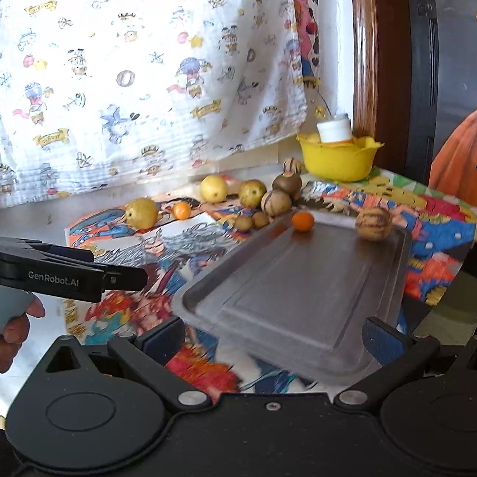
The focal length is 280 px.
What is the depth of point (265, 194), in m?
0.47
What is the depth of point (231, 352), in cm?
22.1
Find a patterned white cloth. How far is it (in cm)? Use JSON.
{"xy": [94, 95], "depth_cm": 34.1}
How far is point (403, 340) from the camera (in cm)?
8.7
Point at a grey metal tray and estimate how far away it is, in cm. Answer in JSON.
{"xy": [293, 298], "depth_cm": 27.9}
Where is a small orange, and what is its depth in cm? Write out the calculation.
Position in the image: (302, 221)
Edge pixels: (291, 221), (314, 221)
Apparent size = 314 - 291 = 23 px
Physical size ≈ 3.3 cm
Depth = focal length × physical size / apparent size = 280 × 3.3 / 23 = 40.2 cm
